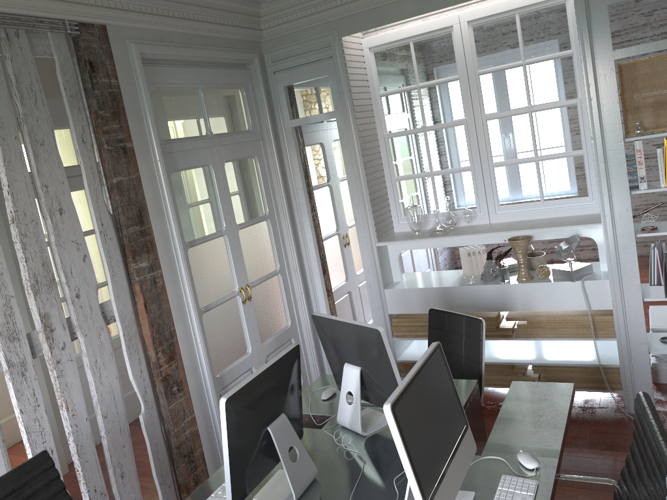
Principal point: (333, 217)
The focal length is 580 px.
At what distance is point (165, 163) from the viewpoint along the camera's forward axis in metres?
3.35

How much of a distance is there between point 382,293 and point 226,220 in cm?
126

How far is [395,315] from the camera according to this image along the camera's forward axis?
4.33m

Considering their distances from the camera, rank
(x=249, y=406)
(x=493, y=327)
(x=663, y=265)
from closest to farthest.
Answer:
1. (x=249, y=406)
2. (x=663, y=265)
3. (x=493, y=327)

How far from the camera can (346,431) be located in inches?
98.4

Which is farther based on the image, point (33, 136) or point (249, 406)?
point (33, 136)

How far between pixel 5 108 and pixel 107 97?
1.77 feet

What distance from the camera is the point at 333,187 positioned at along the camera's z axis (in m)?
5.09

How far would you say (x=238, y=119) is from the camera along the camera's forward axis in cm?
403

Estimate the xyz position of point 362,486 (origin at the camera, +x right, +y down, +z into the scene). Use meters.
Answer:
(0.11, 0.98, 2.09)

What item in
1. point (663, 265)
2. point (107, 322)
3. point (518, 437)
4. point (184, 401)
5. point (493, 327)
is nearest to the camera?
point (518, 437)

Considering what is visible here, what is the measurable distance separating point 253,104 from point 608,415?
3.12 metres

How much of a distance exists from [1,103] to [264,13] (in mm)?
2054

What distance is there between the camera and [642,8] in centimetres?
631

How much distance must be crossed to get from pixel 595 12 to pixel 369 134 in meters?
1.64

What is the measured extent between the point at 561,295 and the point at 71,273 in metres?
2.83

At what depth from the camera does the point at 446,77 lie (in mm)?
4035

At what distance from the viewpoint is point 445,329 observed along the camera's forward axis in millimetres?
3272

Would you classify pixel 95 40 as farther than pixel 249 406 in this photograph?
Yes

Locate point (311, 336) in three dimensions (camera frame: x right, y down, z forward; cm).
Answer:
(-17, 91, 442)

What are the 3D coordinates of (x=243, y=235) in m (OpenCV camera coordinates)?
(-0.62, 0.12, 3.94)

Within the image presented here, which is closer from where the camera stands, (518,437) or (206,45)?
(518,437)

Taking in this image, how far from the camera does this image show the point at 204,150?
365 cm
